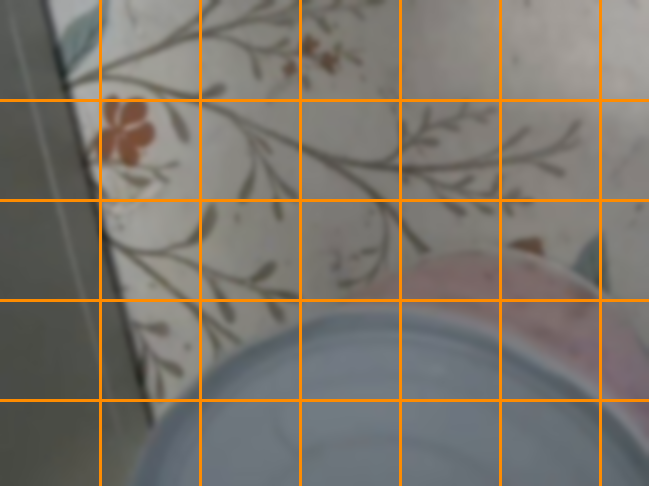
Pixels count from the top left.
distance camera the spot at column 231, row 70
0.147 m
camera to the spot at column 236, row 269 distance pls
0.151 m
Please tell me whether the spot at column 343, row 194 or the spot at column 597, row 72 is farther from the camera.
the spot at column 343, row 194
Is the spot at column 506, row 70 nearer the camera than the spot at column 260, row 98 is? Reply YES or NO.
YES
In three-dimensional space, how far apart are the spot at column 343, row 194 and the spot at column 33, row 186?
0.065 m
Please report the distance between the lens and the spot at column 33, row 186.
0.151 m
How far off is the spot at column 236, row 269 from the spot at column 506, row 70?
0.071 m
